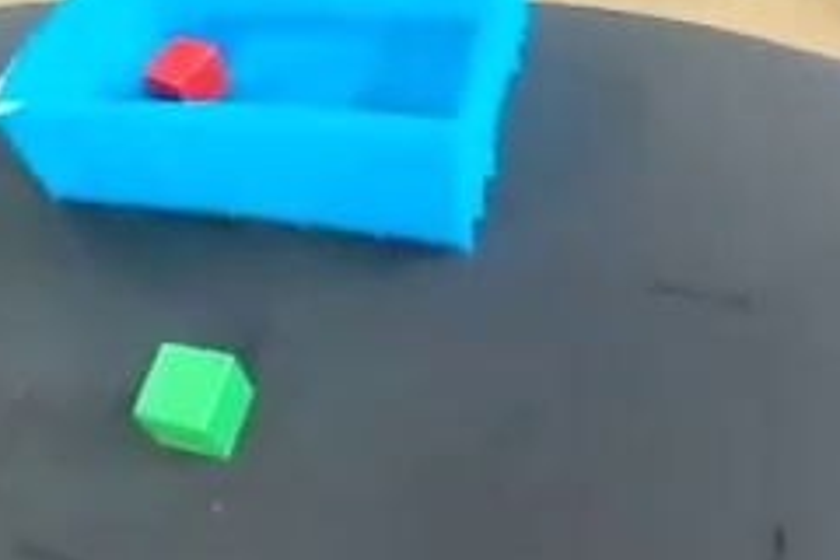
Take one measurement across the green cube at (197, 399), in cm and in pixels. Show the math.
Actual size ≈ 4.1 cm
Edges: (144, 382), (250, 417)
Size in the image = √((250 - 144)² + (417 - 382)²) = 112 px
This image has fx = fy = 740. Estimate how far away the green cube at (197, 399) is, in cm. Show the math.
Depth = focal length × actual size / size in the image = 740 × 4.1 / 112 = 27.1 cm
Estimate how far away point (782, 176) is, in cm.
28.4
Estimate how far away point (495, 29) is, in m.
0.26
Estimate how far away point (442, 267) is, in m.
0.29
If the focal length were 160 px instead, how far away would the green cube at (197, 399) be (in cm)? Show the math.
Depth = focal length × actual size / size in the image = 160 × 4.1 / 112 = 5.9 cm
